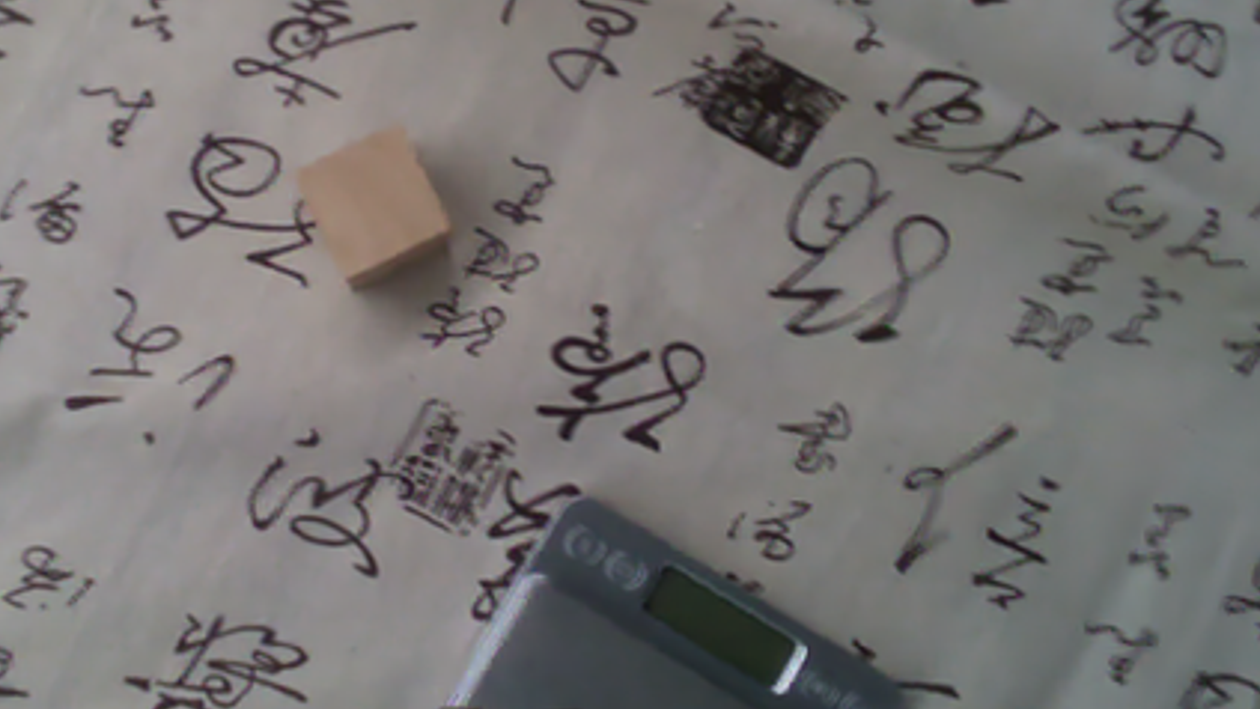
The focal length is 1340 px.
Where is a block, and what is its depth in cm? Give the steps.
Position in the image: (367, 195)
Opposite edges: (345, 150), (402, 264)
Size in the image = √((402 - 345)² + (264 - 150)²) = 127 px
Physical size ≈ 3.2 cm
Depth = focal length · physical size / size in the image = 1340 · 3.2 / 127 = 33.8 cm
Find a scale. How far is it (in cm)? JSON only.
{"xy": [632, 641], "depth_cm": 35.3}
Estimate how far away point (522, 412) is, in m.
0.361
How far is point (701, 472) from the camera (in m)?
0.365
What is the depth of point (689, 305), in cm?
36.7
